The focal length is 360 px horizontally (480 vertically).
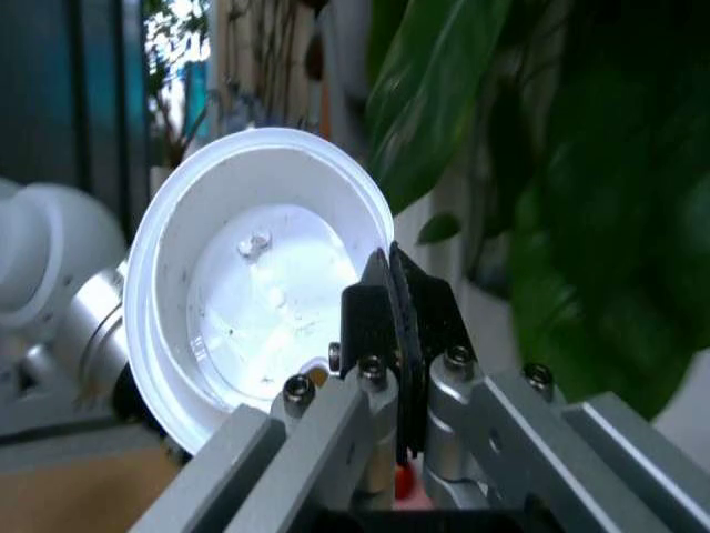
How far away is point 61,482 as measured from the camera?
749 millimetres

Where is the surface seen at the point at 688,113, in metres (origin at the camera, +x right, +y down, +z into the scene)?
(0.241, -0.082, 0.252)

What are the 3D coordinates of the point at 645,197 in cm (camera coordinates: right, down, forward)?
(22.5, -4.1, 26.9)

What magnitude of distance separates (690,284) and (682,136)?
80mm

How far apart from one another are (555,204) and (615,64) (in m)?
0.094

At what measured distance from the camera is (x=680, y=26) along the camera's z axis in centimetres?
25.9

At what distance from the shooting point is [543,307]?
0.336 meters

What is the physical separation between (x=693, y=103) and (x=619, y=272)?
3.94 inches

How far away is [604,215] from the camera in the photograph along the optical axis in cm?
30.1

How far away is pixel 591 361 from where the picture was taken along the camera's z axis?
0.305 meters

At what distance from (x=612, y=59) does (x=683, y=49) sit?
4.4 cm

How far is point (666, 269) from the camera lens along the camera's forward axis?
0.253 m

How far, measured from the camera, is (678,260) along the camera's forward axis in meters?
0.244

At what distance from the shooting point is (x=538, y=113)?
0.343 metres

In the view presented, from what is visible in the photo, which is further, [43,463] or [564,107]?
[43,463]

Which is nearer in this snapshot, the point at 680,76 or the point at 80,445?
the point at 680,76
